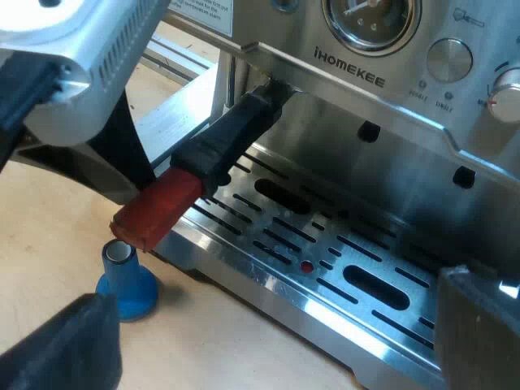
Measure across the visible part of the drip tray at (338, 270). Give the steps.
Actual size ≈ 13.0 cm
Edge pixels: (293, 329), (371, 207)
Size in the image = √((371 - 293)² + (329 - 207)²) = 145 px
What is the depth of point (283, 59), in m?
0.267
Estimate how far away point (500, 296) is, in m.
0.088
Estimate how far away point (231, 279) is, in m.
0.405
